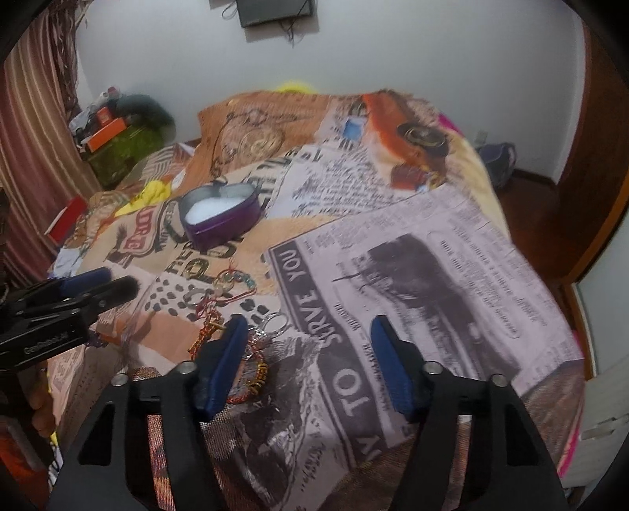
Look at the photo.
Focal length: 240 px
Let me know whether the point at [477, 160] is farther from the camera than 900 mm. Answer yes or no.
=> No
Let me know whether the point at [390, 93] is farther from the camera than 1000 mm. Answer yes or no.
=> No
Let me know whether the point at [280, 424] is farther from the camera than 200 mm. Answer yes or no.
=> No
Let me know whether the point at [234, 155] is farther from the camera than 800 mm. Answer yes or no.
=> No
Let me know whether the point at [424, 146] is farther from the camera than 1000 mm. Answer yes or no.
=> No
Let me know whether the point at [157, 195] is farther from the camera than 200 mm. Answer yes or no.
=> Yes
